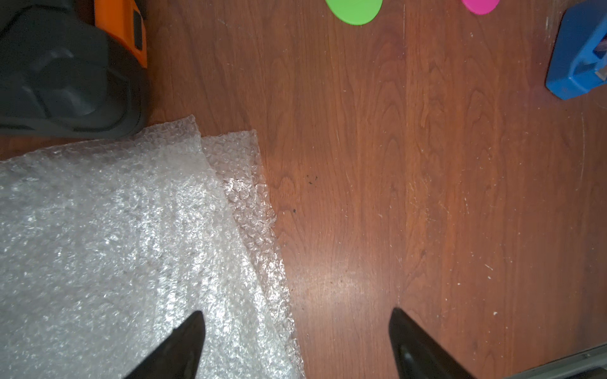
A straight line from pixel 378,264 to the black tool case at 59,72 would be 12 in long.
A straight line from pixel 280,231 to pixel 276,348 would be 5 in long.
A straight line from pixel 48,143 to pixel 535,279 would be 24 in long.
A straight line from pixel 222,267 to pixel 173,27 would be 8 in long.
From the viewpoint of this photo, the black tool case at 59,72 is 5 in away.
